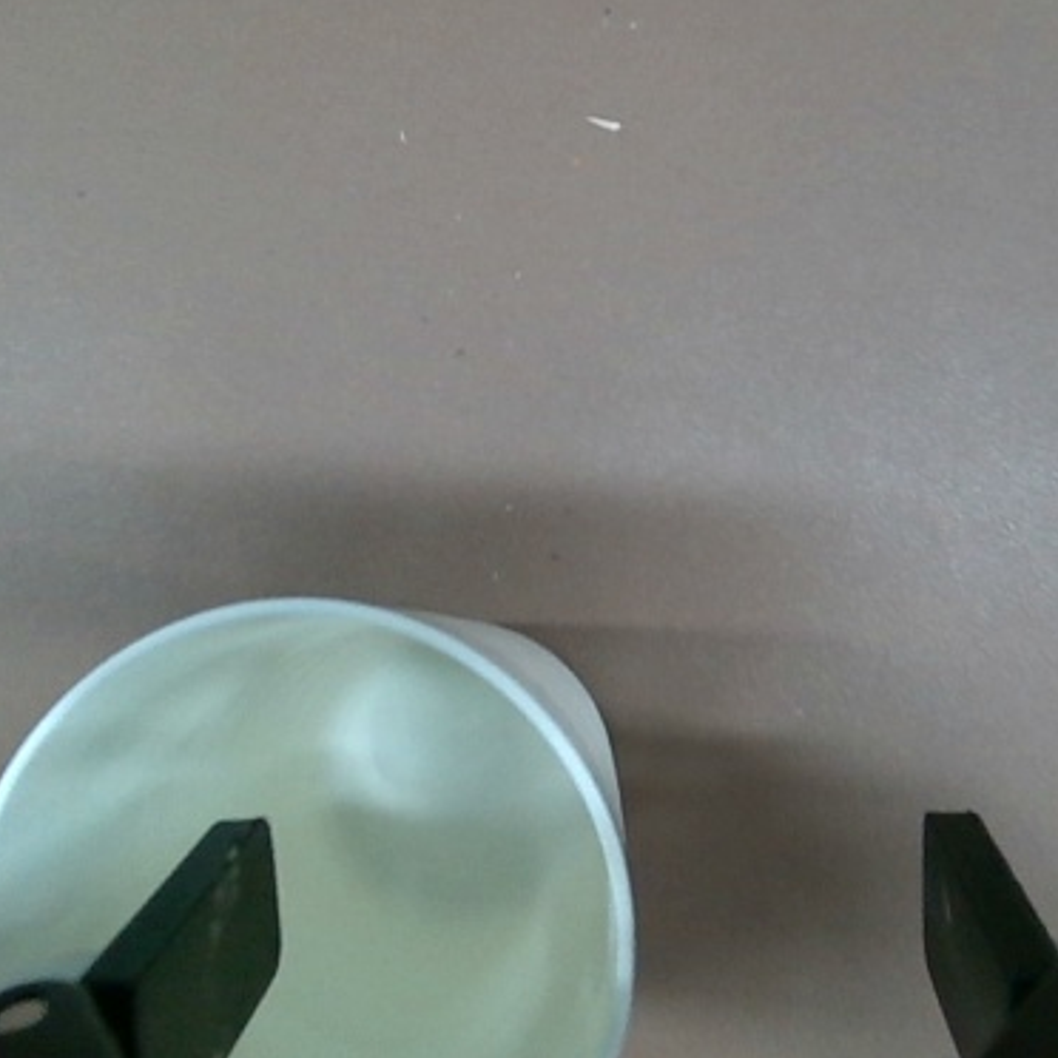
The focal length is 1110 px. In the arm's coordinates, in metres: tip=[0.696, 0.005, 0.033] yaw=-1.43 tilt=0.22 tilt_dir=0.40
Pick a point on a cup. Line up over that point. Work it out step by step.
Cup: pixel (422, 755)
Spot straight below the gripper: (620, 785)
Offset right in the image ≈ -0.037 m
Offset up in the image ≈ 0.005 m
Image right, in the arm's axes = (cos(yaw), sin(yaw)) = (cos(-1.43), sin(-1.43)) = (0.140, -0.990)
Image up, in the arm's axes = (-sin(yaw), cos(yaw)) = (0.990, 0.140)
Move = offset right · image right + offset up · image up = -0.037 · (0.140, -0.990) + 0.005 · (0.990, 0.140) = (0.000, 0.037) m
Target = tip + move = (0.696, 0.005) + (0.000, 0.037) = (0.696, 0.042) m
Distance to move = √(0.000² + 0.037²) = 0.037 m
Lined up to begin with (within 0.02 m)? 0.037 ≥ 0.02, so no
